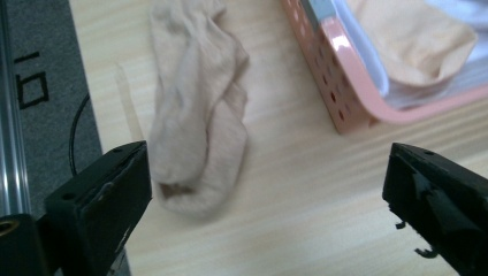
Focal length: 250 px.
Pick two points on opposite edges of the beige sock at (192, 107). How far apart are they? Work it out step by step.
Physical size ~ 7.3 cm
Edges: (157, 107), (243, 108)
Size in pixels = sqrt((243 - 157)**2 + (108 - 107)**2) = 86 px
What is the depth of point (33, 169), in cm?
89.1
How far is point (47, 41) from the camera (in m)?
0.99
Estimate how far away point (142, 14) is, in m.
0.24
